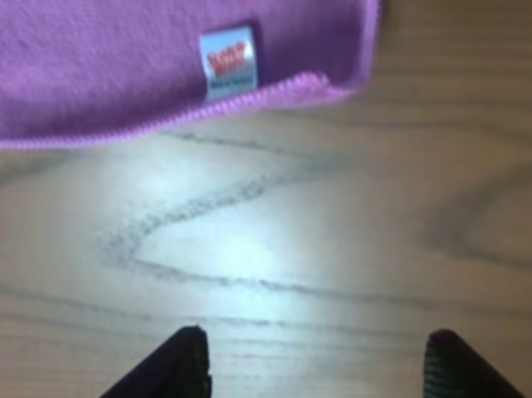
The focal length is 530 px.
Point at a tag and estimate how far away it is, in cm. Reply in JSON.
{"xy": [226, 46], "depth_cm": 18.8}
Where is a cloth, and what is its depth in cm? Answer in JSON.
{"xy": [12, 4], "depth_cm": 19.1}
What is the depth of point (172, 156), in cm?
21.1
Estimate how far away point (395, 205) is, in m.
0.213
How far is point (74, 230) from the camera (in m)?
0.226
